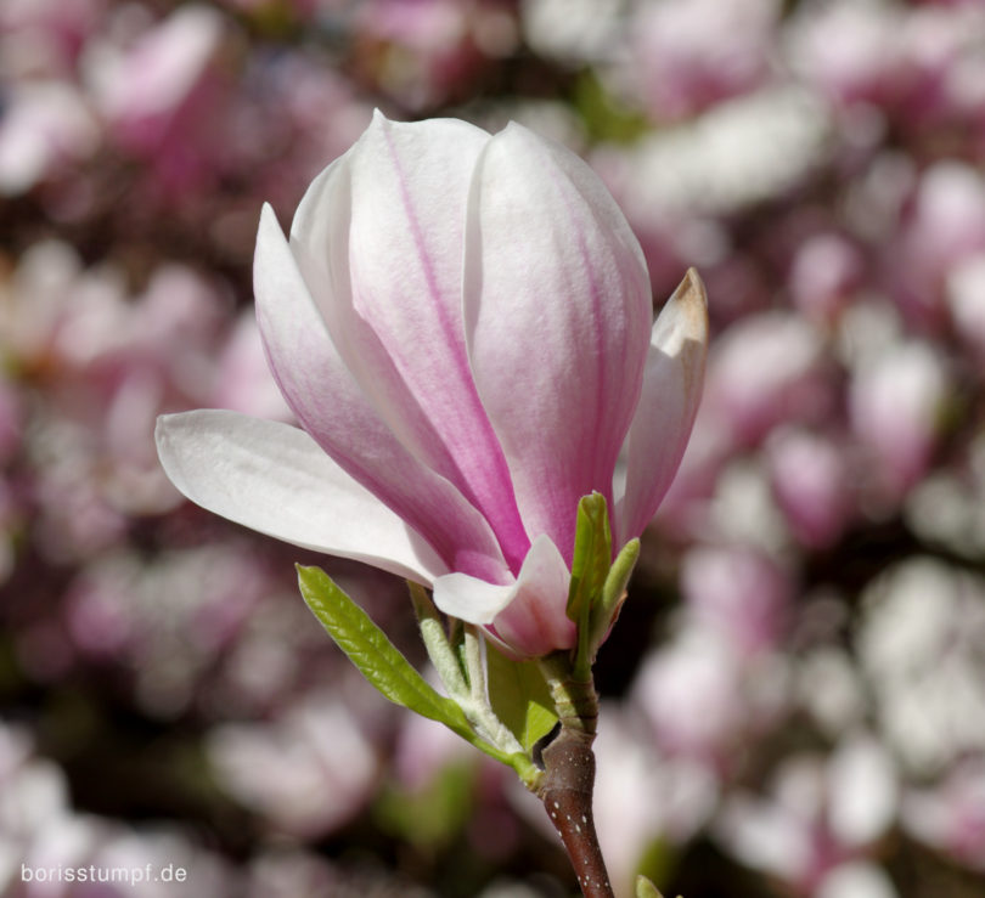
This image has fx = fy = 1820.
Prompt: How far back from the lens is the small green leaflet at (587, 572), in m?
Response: Its depth is about 0.305 metres.

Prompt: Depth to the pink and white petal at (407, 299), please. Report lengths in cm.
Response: Approximately 31.1 centimetres.

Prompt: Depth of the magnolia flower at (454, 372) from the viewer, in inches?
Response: It's 12.4 inches away.

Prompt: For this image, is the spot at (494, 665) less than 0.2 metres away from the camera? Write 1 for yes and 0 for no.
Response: 0

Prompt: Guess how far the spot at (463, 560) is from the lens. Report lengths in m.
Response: It's 0.320 metres away.

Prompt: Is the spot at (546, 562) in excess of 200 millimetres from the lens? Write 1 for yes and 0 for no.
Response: 1

